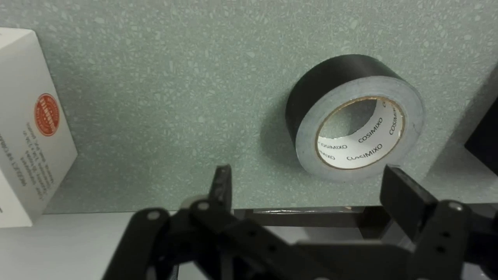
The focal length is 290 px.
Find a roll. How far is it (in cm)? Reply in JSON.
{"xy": [351, 79], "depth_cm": 22.5}
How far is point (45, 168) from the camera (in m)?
0.247
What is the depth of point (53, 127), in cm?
25.8
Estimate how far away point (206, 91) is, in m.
0.275
